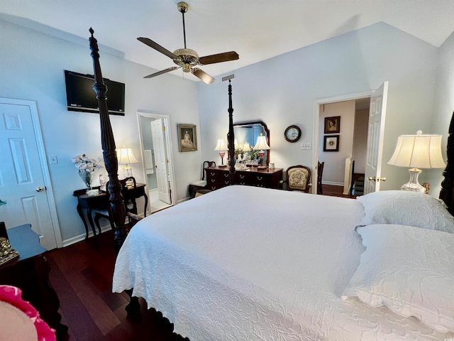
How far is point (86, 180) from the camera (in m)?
2.67
